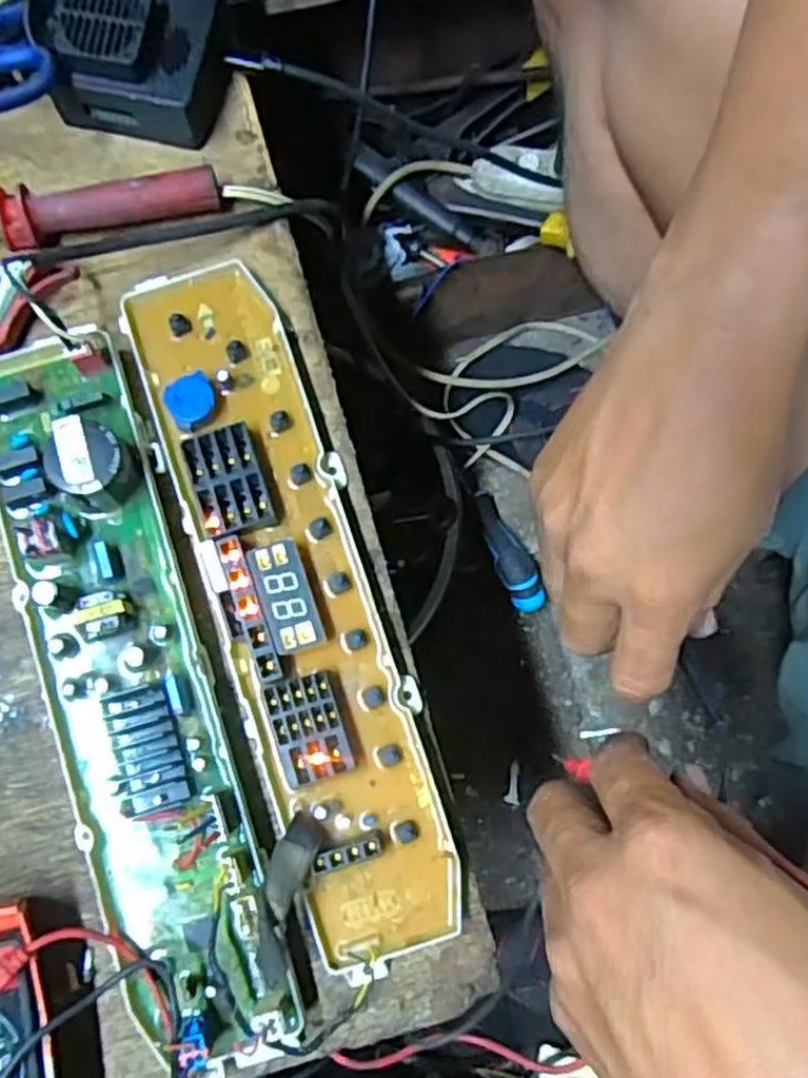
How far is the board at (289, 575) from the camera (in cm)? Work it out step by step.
Edge pixels: (198, 269), (404, 954)
Physical size ≈ 34.1 cm
Apparent size = √((404 - 198)² + (954 - 269)²) = 715 px
Focal length ≈ 790 px
Depth = focal length × physical size / apparent size = 790 × 34.1 / 715 = 37.7 cm
